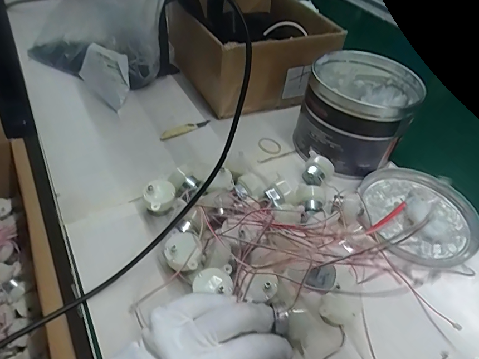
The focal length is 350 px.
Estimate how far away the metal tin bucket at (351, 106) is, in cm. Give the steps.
Endpoints: (388, 57), (337, 174)
True size ≈ 15.8 cm
Apparent size = √((388 − 337)² + (174 − 57)²) = 128 px
Distance from the camera = focal length × true size ÷ apparent size = 350 × 15.8 ÷ 128 = 43.2 cm
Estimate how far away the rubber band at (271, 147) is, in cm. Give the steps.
Endpoints: (258, 140), (280, 150)
True size ≈ 3.2 cm
Apparent size = √((280 − 258)² + (150 − 140)²) = 24 px
Distance from the camera = focal length × true size ÷ apparent size = 350 × 3.2 ÷ 24 = 46.7 cm
